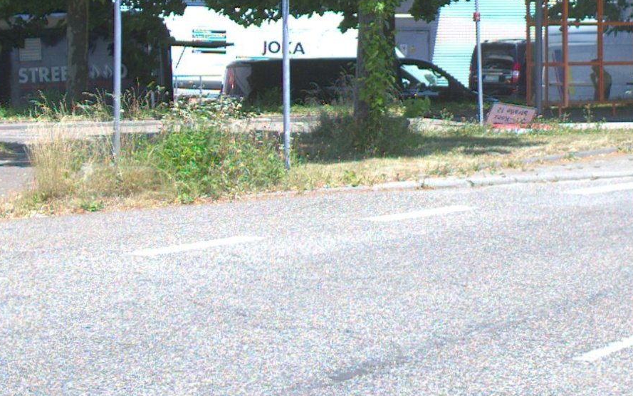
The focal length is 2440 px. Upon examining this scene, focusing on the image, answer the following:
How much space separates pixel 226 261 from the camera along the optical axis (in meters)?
16.4

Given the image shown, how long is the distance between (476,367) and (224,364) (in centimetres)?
120

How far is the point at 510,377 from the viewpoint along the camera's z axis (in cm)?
1136

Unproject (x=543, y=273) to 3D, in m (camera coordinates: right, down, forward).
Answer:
(1.46, 0.48, 15.72)

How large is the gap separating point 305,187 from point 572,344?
8881mm

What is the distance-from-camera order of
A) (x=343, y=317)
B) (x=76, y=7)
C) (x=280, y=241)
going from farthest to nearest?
(x=76, y=7)
(x=280, y=241)
(x=343, y=317)

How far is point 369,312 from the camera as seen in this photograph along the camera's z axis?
13.7 m

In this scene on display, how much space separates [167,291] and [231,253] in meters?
2.15

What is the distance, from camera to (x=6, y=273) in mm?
15426

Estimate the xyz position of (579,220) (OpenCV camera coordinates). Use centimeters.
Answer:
(210, 17, 1944)

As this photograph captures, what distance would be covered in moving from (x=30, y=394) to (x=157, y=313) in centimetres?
314

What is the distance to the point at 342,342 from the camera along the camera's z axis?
12.3 m

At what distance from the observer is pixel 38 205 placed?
68.0 ft

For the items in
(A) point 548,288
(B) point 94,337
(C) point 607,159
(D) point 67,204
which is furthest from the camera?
(C) point 607,159

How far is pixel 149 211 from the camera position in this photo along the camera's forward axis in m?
20.5

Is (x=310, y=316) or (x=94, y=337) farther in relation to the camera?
(x=310, y=316)

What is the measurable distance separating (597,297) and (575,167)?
10595 millimetres

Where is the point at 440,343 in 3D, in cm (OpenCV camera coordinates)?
(63, 73, 1245)

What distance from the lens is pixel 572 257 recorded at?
54.8ft

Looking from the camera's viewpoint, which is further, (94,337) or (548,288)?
(548,288)

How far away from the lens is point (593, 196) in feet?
69.9

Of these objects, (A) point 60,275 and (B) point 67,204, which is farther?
(B) point 67,204

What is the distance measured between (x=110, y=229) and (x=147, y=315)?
541 centimetres
